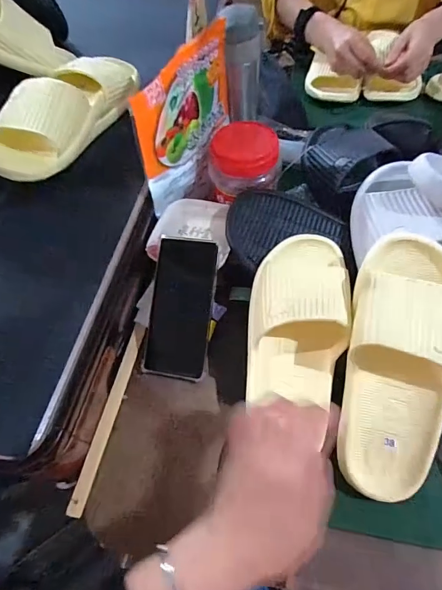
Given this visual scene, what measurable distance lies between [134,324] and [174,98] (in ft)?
0.900

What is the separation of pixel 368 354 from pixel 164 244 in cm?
26.1

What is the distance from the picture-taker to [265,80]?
65.8 cm

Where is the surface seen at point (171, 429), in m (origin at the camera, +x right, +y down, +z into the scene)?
(-0.055, 0.151, 0.421)

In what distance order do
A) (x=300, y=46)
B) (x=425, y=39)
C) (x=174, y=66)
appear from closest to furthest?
(x=174, y=66)
(x=425, y=39)
(x=300, y=46)

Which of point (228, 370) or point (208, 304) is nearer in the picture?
point (208, 304)

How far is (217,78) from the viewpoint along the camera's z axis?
47.6 cm

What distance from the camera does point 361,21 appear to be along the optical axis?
844mm

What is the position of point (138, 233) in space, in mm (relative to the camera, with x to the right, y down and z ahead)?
(-104, -78, 472)

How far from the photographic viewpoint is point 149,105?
0.392 meters

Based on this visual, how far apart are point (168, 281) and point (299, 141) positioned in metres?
0.353

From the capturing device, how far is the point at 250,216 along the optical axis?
0.461m

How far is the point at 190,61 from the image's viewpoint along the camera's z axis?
0.417 m

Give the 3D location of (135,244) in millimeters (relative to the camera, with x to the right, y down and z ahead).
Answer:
(-106, -62, 466)

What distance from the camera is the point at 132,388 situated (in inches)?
17.91

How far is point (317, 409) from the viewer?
1.037 ft

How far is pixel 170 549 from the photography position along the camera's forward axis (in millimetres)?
272

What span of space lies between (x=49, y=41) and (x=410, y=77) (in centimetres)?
60.6

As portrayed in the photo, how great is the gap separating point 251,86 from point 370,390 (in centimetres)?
43.1

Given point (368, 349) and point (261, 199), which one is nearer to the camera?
point (368, 349)

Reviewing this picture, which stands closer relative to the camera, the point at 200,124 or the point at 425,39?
the point at 200,124

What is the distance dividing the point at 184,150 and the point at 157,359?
0.262m

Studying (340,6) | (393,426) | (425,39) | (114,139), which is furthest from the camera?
(340,6)
